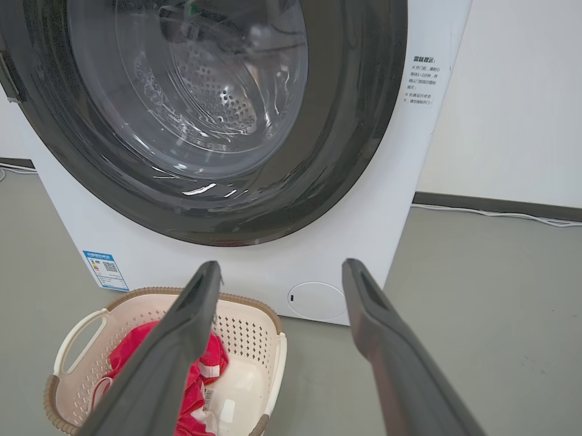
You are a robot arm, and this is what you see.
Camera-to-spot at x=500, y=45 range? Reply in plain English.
Roughly 68.1 centimetres from the viewpoint.
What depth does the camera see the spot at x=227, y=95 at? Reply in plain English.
Roughly 40.3 centimetres from the viewpoint.
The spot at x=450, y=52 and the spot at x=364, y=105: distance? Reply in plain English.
My estimate is 10.0 centimetres.
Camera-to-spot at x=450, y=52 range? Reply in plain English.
Somewhere near 30.7 centimetres.
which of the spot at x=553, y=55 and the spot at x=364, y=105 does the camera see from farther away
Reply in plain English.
The more distant is the spot at x=553, y=55.
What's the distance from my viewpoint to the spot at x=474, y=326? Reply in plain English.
Approximately 62.6 centimetres.
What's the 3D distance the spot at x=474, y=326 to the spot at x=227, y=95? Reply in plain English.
~64.5 centimetres
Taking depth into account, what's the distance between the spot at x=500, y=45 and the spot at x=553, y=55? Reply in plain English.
approx 12.1 centimetres
